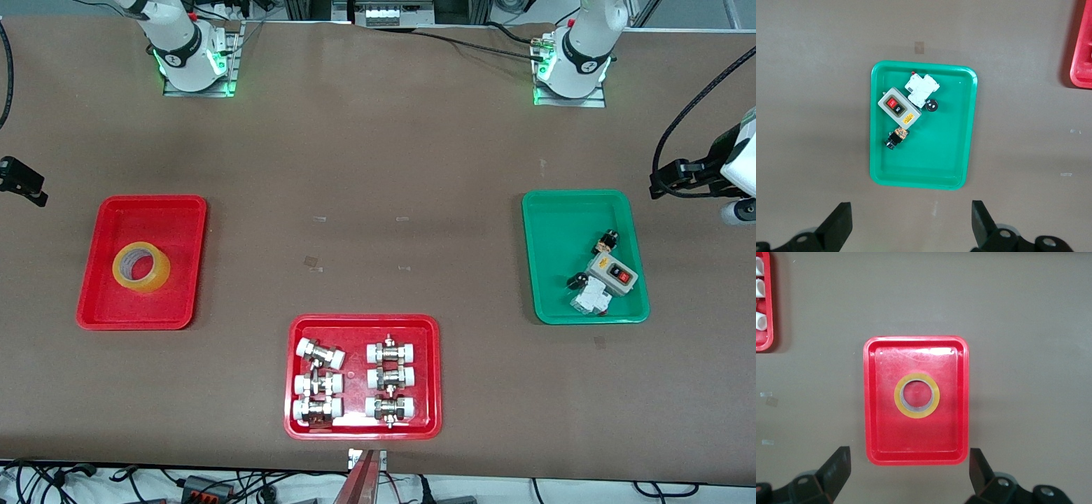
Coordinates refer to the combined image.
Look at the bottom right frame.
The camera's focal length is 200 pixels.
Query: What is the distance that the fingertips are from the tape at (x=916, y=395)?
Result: 38.2 cm
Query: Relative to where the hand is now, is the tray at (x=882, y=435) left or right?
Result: left
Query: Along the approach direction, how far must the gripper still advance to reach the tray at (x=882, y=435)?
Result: 37.4 cm
